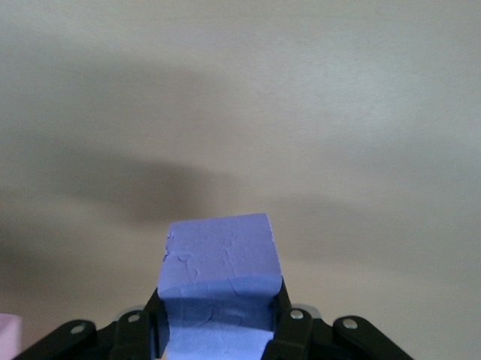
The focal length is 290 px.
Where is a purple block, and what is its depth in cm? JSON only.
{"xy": [221, 279], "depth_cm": 12.7}
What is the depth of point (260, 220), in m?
0.17
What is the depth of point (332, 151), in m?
0.28
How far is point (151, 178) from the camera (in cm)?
28.3
